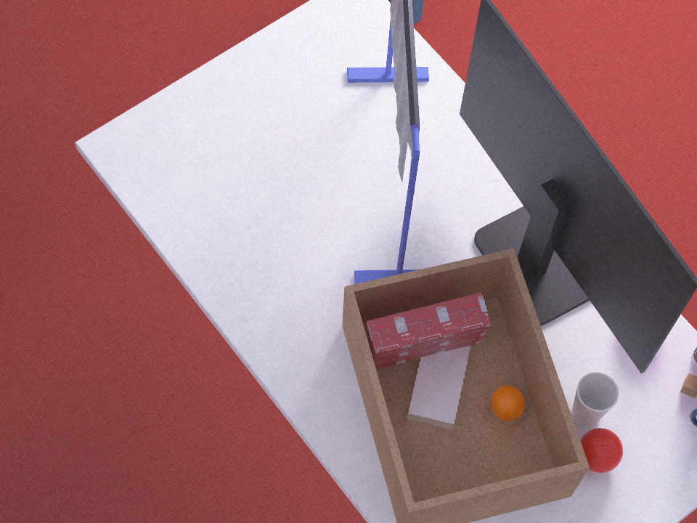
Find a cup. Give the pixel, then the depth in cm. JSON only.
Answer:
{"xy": [594, 398], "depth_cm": 237.3}

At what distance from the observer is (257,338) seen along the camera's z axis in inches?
95.58

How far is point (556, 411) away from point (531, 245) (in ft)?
1.086

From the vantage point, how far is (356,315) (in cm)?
226.7

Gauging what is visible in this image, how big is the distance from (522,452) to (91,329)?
129.5 centimetres

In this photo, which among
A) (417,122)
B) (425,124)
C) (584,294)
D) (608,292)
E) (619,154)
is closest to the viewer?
(417,122)

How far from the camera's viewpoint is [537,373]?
7.558ft

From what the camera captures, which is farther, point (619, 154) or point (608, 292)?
point (619, 154)

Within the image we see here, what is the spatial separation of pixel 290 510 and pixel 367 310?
33.83 inches

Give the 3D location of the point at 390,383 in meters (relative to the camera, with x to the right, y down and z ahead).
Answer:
(0.075, 0.215, 2.394)

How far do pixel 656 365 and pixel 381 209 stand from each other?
57.7 cm

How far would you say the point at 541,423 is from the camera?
235.0 cm

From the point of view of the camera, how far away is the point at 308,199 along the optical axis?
2.552 meters

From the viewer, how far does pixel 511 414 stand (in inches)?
91.59

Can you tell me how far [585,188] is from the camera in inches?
85.47

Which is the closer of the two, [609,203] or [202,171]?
[609,203]

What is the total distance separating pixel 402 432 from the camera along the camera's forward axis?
7.729ft

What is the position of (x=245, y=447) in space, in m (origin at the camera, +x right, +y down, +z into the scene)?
(-0.238, 0.429, 3.130)
